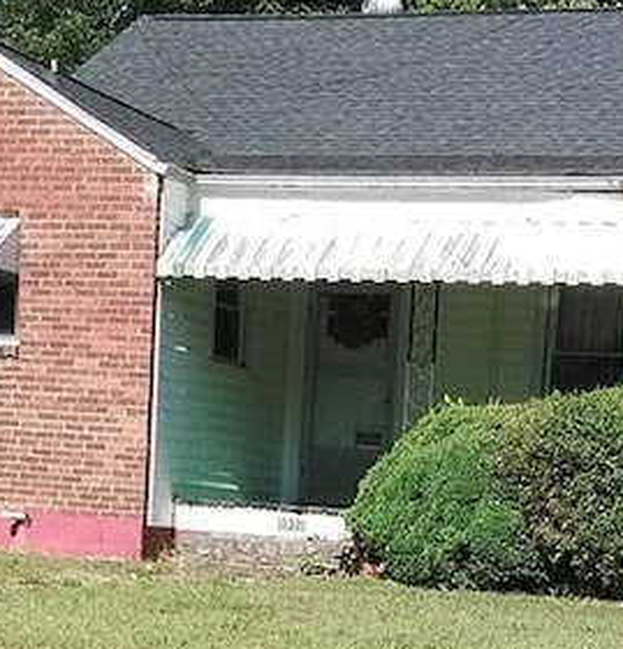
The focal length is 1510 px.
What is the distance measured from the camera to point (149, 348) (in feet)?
41.7

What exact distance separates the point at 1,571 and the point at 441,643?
428 cm

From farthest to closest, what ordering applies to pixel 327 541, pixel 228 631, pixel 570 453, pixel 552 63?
pixel 552 63 > pixel 327 541 > pixel 570 453 > pixel 228 631

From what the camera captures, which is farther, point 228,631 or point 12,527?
point 12,527

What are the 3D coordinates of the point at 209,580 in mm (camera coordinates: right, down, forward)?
(-749, 1886, 11163)

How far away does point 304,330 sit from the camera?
1498 cm

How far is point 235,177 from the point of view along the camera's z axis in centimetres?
1337

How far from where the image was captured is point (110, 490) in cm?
1265

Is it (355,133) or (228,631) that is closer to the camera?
(228,631)

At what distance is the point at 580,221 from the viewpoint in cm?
1251

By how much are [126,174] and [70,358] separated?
161cm

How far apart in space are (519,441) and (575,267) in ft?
6.28

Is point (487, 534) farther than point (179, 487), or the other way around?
point (179, 487)

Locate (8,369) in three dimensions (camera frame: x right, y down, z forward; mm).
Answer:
(-2579, 384, 12935)

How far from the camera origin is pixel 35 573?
10966 millimetres

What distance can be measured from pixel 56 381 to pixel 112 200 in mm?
1600

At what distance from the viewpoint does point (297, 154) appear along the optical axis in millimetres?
13781

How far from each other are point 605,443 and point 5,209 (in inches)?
221

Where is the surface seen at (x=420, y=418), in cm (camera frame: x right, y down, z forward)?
(93, 80, 1283)

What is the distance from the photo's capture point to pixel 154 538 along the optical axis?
12689 mm

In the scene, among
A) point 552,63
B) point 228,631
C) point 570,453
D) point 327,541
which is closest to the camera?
point 228,631

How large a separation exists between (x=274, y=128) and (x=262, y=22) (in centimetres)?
352

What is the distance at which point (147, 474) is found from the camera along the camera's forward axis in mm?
12635
